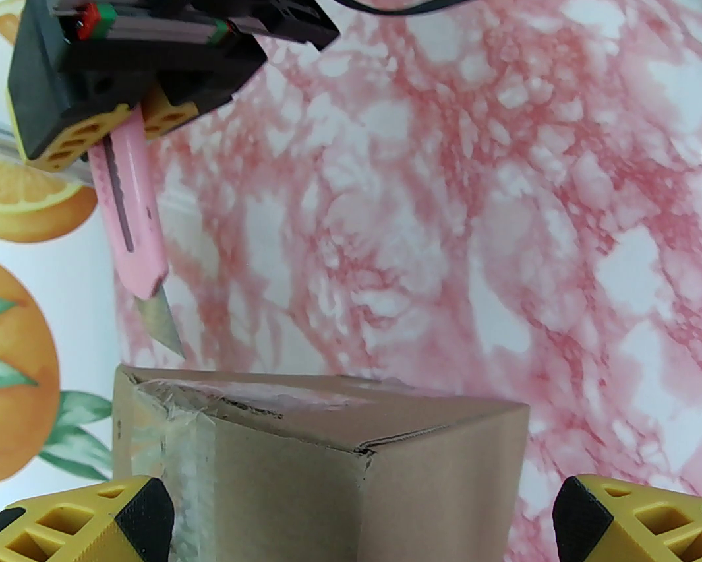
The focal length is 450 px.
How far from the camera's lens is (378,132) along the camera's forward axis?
0.320 metres

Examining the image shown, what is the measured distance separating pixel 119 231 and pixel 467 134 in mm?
228

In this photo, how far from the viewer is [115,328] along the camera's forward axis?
0.520 meters

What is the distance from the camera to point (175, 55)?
0.091 metres

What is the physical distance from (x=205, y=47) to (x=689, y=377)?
255 millimetres

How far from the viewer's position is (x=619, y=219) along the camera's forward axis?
0.214 m

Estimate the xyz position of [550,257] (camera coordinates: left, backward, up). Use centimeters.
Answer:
(-11.3, -23.5, 1.4)

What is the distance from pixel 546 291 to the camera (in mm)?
233

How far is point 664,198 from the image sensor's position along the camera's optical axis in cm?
20.0

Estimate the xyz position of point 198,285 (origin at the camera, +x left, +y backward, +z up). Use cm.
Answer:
(14.5, -40.8, -0.4)

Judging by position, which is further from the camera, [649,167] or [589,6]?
[589,6]

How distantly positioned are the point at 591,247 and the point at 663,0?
20.7cm

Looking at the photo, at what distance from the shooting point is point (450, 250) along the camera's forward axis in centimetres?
27.2

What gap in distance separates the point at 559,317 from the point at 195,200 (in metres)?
0.365

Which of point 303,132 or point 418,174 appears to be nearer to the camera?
point 418,174

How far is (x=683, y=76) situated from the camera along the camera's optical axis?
0.638 feet

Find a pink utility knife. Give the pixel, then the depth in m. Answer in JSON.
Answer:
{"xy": [132, 228], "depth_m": 0.127}

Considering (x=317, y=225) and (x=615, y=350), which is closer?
(x=615, y=350)
